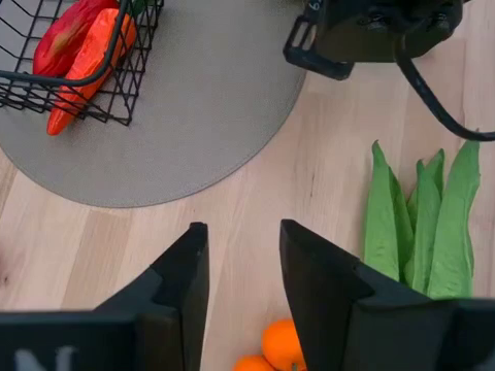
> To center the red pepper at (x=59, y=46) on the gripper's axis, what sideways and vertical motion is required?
16.9cm left; 7.0cm up
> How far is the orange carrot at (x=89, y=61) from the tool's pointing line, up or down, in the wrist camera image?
5.5cm up
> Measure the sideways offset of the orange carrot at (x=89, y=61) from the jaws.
13.2cm left
